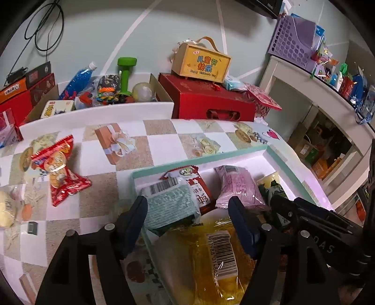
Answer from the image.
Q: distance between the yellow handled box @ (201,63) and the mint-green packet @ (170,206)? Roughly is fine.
52 cm
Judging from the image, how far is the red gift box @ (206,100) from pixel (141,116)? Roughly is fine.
21 cm
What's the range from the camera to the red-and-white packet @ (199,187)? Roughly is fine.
18 cm
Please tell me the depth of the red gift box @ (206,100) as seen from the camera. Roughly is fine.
41 cm
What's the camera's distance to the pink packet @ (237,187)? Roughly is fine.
16 cm
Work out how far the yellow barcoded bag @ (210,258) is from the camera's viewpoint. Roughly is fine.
10 cm
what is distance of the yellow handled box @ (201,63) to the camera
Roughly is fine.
45 cm
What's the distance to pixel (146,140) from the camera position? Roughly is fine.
25 cm
